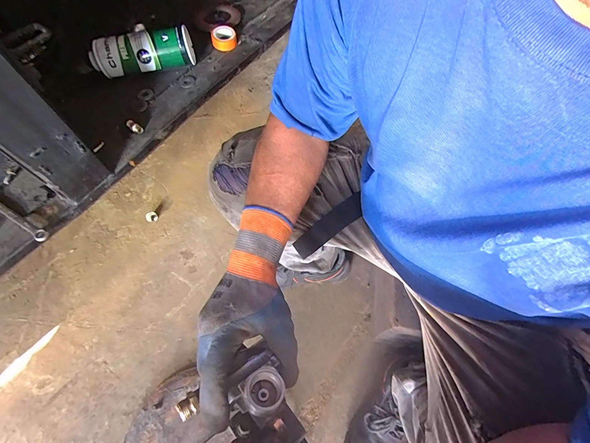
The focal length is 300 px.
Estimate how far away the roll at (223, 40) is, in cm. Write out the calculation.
Opposite edges: (224, 25), (224, 52)
Real size: about 5.3 cm
Size in the image = 52 - 25 = 27 px
Depth = focal length * real size / size in the image = 300 * 5.3 / 27 = 58.9 cm
